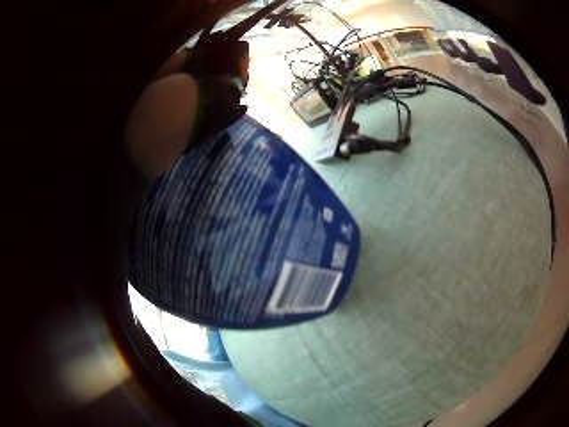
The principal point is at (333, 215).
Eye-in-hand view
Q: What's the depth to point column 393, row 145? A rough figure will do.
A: approx. 11 cm
